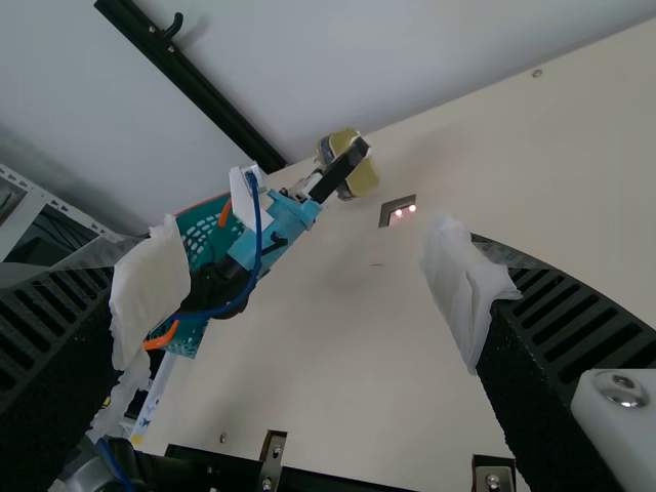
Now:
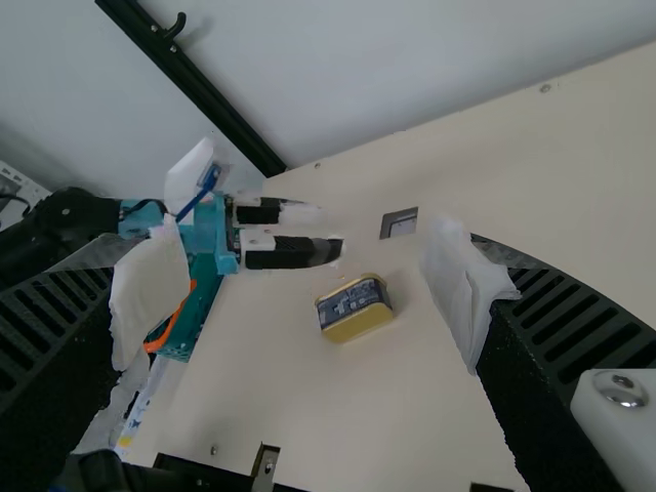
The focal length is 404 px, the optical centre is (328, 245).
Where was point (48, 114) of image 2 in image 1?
[51, 119]
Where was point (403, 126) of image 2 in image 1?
[399, 118]
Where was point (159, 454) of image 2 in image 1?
[170, 445]
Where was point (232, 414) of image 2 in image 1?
[239, 403]
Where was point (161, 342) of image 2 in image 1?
[168, 338]
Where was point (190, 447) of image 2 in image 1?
[199, 437]
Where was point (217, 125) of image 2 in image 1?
[217, 123]
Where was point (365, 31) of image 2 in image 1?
[358, 24]
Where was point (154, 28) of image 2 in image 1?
[152, 29]
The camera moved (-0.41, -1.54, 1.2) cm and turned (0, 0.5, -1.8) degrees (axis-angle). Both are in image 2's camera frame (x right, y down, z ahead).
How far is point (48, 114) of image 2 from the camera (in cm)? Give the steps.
Same point in image 1: (51, 119)
Lens distortion: small
Corrected for the turn = (51, 119) rotated by (0, -0.5, 1.8) degrees = (50, 109)
Disparity in y = 109 - 114 = -5 px, too small to triangulate
Depth by eye: about 101.9 cm
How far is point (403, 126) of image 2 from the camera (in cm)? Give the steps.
Same point in image 1: (399, 118)
Lens distortion: small
Corrected for the turn = (399, 118) rotated by (0, -0.5, 1.8) degrees = (399, 120)
Disparity in y = 120 - 126 = -6 px, too small to triangulate
Depth by eye: about 79.6 cm
